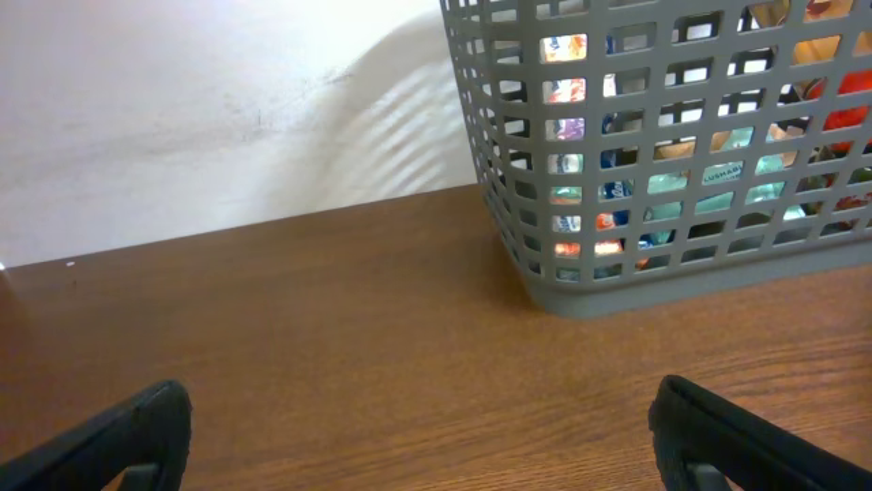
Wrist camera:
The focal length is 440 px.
In this image, the depth of the basket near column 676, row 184 is roughly 29.2 centimetres.
To be in line with the basket, the fingertips should slide 15.9 centimetres right.
